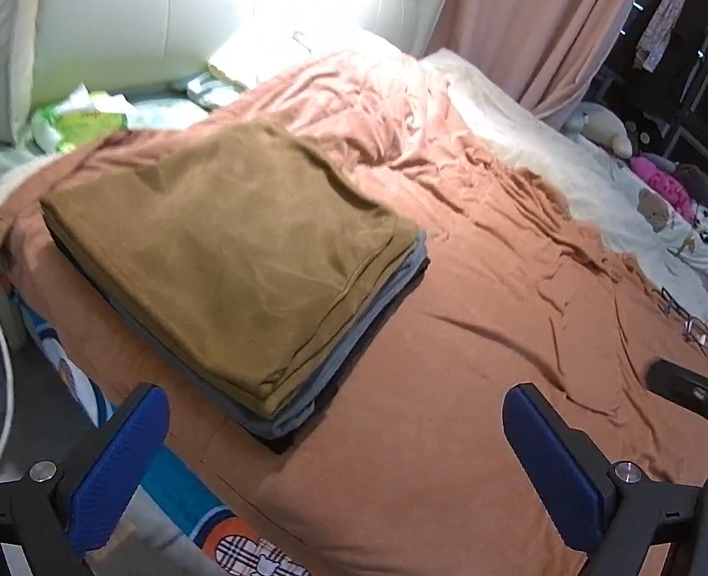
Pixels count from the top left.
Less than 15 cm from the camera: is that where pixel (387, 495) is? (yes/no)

No.

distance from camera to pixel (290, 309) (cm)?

26.6 cm.

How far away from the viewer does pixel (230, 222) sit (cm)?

32.5 cm.

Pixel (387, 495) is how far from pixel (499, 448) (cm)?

14.0 cm.

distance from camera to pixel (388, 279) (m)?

0.385 m.

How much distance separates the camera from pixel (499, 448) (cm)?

35.3 cm.

